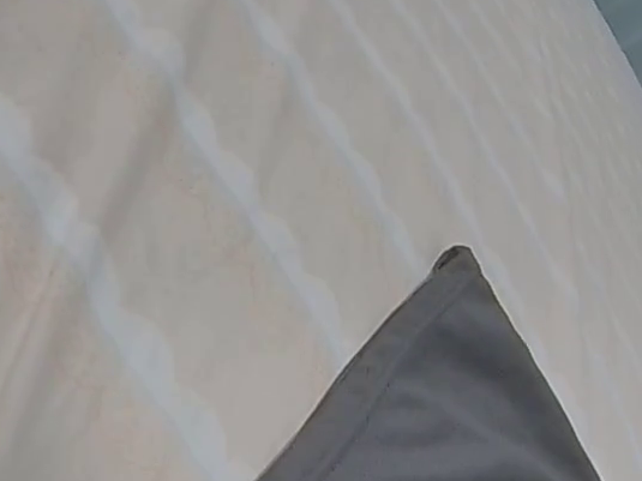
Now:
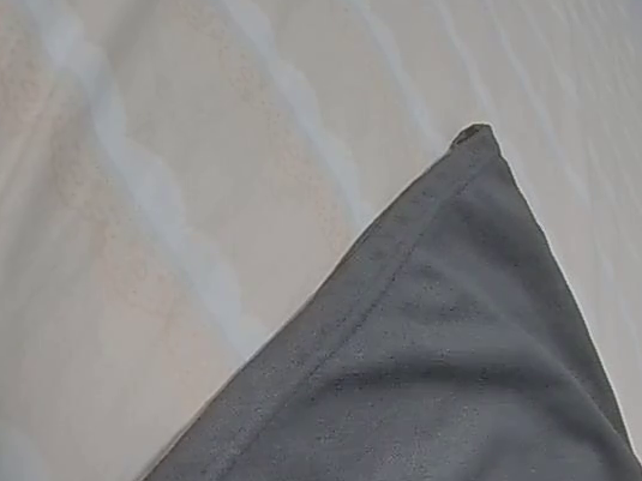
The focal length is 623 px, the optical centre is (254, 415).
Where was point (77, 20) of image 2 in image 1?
[73, 199]
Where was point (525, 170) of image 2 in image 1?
[507, 282]
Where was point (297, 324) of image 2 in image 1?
[279, 465]
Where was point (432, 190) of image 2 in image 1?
[412, 318]
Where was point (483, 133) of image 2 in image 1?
[462, 255]
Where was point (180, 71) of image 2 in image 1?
[168, 237]
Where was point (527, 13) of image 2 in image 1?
[511, 118]
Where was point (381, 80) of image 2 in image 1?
[361, 217]
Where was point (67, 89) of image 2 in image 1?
[65, 267]
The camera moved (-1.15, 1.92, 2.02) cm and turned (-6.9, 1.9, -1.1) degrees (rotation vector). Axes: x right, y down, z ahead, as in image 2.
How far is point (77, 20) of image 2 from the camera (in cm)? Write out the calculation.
In image 1: (73, 199)
Lens distortion: too large to triangulate
Depth ≈ 14.8 cm
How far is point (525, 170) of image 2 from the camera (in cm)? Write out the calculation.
In image 1: (507, 282)
Lens distortion: too large to triangulate
Depth ≈ 31.6 cm
